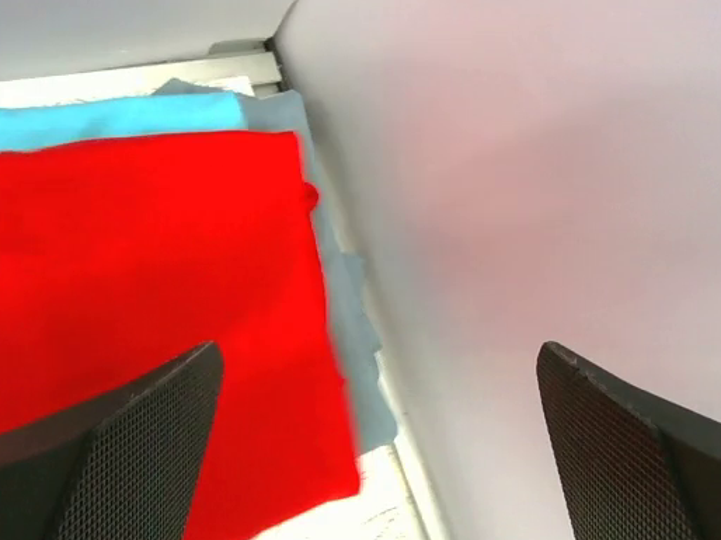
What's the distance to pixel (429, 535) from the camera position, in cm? 36.9 cm
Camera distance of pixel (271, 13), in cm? 34.6 cm
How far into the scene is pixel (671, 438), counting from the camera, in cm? 8.1 cm
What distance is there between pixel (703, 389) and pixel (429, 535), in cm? 23.0 cm
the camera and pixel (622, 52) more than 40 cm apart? no
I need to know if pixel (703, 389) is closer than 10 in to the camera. yes
